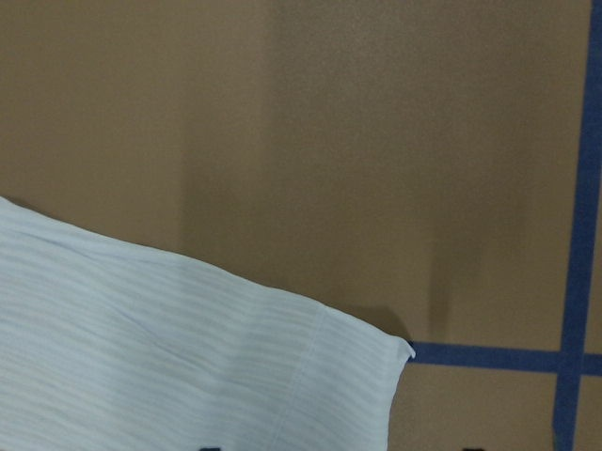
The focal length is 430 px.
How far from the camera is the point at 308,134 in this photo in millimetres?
194

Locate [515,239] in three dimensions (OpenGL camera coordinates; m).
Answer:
(0.093, -0.007, -0.188)

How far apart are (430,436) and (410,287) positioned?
0.229ft

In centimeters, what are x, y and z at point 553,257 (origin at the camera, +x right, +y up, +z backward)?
(10.8, -1.5, -18.7)

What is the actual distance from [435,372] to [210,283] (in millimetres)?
110

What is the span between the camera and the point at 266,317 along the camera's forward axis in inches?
7.80

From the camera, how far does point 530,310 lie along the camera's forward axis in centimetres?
19.0

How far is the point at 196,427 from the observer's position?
0.674ft

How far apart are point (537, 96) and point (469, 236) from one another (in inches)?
2.57

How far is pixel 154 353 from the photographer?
0.205 meters

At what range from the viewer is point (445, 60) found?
0.186 m

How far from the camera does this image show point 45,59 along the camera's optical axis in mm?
203

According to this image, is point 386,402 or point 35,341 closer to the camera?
point 386,402

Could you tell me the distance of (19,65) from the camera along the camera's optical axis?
205mm

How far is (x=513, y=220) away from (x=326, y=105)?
0.312 feet

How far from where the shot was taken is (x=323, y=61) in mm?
191

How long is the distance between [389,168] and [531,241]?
6.9 centimetres

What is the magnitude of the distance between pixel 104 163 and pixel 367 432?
0.171 meters

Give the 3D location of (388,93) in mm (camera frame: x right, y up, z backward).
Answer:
(37, 57, -189)
